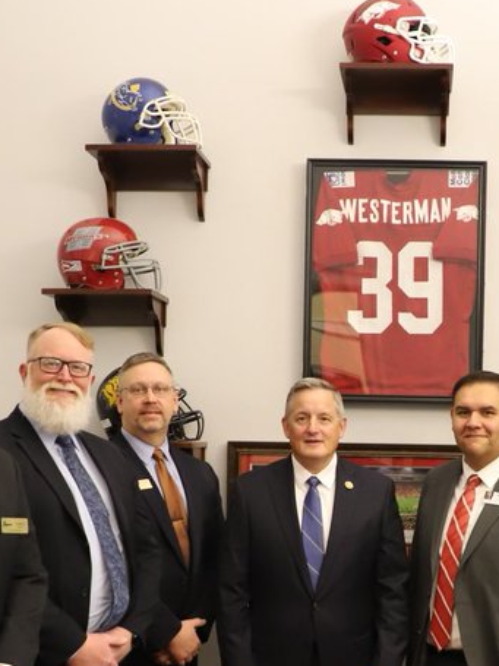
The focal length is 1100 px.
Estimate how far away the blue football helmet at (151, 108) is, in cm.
380.5
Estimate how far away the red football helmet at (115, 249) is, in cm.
380.5
